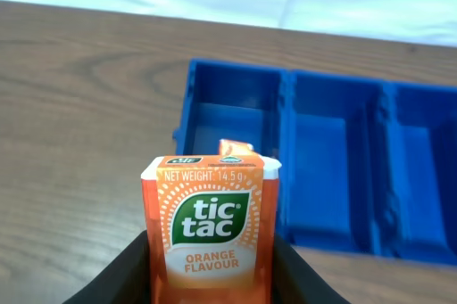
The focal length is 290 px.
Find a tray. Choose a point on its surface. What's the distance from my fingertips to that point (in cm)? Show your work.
Where the fingertips would meet: at (206, 251), depth: about 9.6 cm
Tray: at (383, 144), depth: about 28.8 cm
Forward = object depth - fingertip depth = 28.8 - 9.6 = 19.2 cm
Right of the fingertips: about 17.8 cm
Down from the fingertips: about -3.5 cm
Straight-line distance = sqrt(forward^2 + right^2 + down^2) = sqrt(19.2^2 + 17.8^2 + (-3.5)^2) = 26.4 cm
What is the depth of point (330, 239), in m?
0.305
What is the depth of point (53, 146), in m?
0.347
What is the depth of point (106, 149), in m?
0.349
